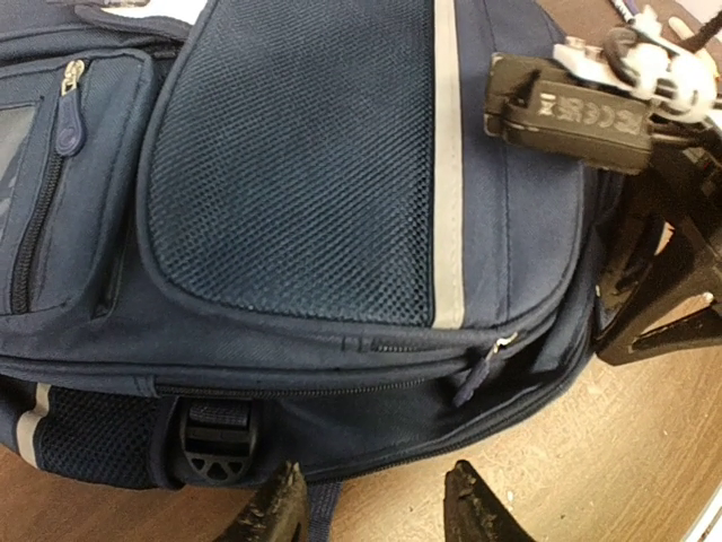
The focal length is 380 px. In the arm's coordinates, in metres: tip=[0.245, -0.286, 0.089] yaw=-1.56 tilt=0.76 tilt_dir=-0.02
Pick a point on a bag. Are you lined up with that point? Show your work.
Bag: at (306, 169)
Going straight down, the gripper lands at: (371, 462)
Error right in the image ≈ -0.021 m
Error up in the image ≈ 0.087 m
Image right, in the arm's axes = (cos(yaw), sin(yaw)) = (cos(-1.56), sin(-1.56)) = (0.011, -1.000)
Image up, in the arm's axes = (-sin(yaw), cos(yaw)) = (1.000, 0.011)
Move = error right × image right + error up × image up = -0.021 × (0.011, -1.000) + 0.087 × (1.000, 0.011) = (0.087, 0.022) m
Goal = tip + move = (0.245, -0.286) + (0.087, 0.022) = (0.332, -0.264) m
Distance to move = √(0.087² + 0.022²) = 0.090 m
Lined up (within 0.02 m)? 0.090 ≥ 0.02, so no
